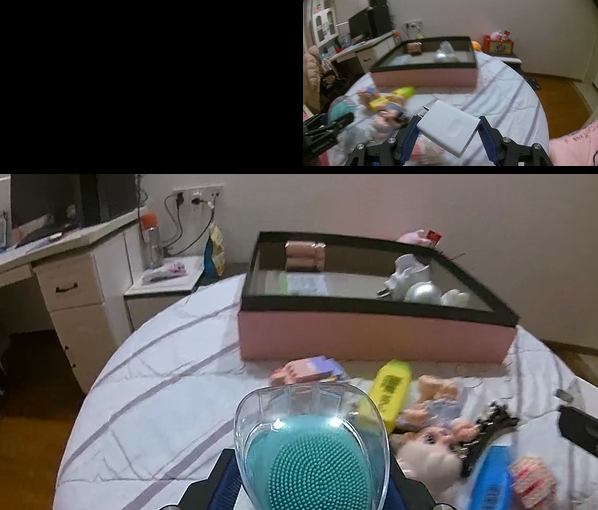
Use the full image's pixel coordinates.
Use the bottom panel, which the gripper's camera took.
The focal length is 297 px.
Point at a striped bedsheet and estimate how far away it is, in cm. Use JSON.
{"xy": [152, 418], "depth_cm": 18.7}
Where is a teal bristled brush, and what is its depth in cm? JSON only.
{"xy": [312, 485], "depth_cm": 8.5}
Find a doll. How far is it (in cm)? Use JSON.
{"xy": [430, 457], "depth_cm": 14.5}
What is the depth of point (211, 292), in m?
0.346
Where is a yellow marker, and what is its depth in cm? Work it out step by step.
Position in the image: (389, 389)
Edge pixels: (370, 388), (405, 401)
Span in the image = √((405 - 370)² + (401 - 388)²) = 37 px
Physical span ≈ 2.4 cm
Distance from the camera = focal length × physical span / span in the image = 297 × 2.4 / 37 = 19.3 cm
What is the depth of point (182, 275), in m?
1.066
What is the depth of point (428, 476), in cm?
14.3
